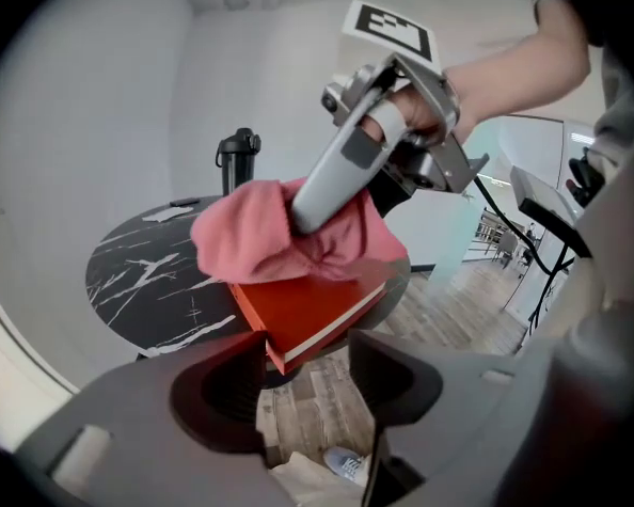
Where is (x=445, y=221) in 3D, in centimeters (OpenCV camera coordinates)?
(137.6, -33.9, 145.6)

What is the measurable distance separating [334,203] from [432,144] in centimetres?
10.1

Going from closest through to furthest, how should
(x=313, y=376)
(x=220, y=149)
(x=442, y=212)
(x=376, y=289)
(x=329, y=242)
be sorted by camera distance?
(x=329, y=242) < (x=376, y=289) < (x=220, y=149) < (x=313, y=376) < (x=442, y=212)

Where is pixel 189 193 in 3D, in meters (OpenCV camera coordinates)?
(-0.809, -0.384, 0.822)

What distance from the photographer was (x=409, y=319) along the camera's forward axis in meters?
1.134

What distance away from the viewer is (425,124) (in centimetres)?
9.7

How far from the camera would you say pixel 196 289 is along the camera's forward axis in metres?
0.153

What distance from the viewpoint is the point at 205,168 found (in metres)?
0.780

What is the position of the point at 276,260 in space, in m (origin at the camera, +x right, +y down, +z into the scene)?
(-0.030, 0.006, 0.116)

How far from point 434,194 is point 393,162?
158.3cm

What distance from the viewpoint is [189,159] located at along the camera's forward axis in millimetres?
725

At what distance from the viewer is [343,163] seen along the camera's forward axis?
101 mm

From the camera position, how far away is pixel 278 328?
3.90 inches

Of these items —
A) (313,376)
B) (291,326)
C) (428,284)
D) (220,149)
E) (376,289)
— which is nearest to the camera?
(291,326)

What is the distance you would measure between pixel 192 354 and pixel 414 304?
161.4 cm

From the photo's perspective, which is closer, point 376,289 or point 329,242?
point 329,242

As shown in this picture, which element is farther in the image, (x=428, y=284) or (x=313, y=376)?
(x=428, y=284)

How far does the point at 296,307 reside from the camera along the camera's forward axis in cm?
11.7

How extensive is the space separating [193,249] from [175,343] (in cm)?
17.5

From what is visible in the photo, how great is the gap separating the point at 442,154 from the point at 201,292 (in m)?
0.274

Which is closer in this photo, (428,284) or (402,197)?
(402,197)

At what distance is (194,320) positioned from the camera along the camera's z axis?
4.73 inches

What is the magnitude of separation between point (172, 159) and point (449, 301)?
2.606 m
